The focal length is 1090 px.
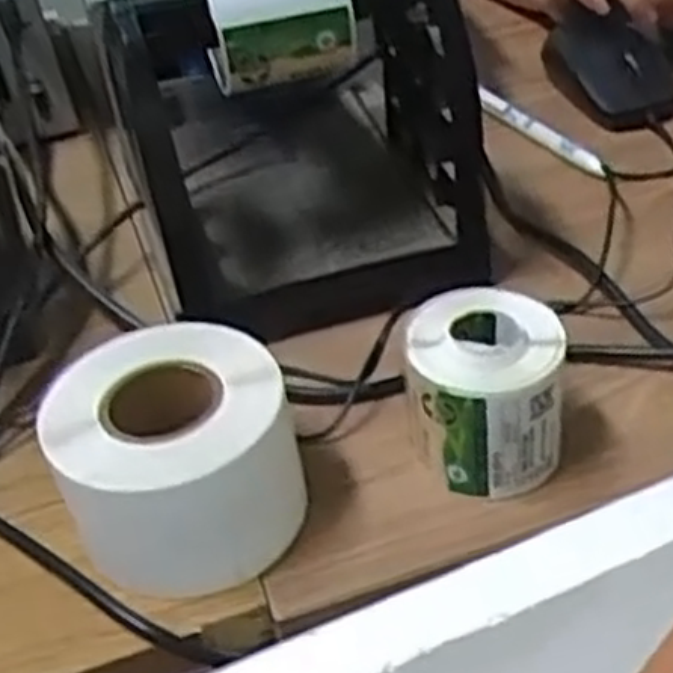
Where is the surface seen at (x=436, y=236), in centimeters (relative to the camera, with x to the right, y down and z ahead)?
(4.9, -4.8, 52.8)

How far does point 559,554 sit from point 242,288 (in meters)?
0.21

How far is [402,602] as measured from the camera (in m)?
0.37

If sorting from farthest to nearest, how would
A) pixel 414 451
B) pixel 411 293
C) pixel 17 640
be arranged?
pixel 411 293, pixel 414 451, pixel 17 640

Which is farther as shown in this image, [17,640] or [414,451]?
[414,451]

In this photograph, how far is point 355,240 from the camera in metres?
0.54

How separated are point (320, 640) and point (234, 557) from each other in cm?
6.4

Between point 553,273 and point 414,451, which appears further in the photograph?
point 553,273

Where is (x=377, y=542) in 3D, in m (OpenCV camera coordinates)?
(0.016, 0.081, 0.422)

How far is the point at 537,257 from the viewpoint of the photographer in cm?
55.4

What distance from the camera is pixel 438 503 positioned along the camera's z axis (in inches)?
17.20

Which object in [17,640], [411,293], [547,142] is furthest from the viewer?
[547,142]

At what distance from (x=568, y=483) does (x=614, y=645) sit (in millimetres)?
68

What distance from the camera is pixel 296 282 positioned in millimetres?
511

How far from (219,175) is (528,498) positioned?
0.25 m

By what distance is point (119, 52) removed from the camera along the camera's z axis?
453 millimetres

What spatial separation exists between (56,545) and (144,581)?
45mm

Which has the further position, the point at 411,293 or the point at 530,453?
the point at 411,293

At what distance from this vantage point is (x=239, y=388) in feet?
1.33

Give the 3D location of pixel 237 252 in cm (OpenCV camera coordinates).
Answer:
(-4.7, -3.9, 53.1)

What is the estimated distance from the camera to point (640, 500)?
38.6cm

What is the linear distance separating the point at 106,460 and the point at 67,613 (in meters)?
0.07

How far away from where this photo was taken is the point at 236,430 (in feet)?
1.28
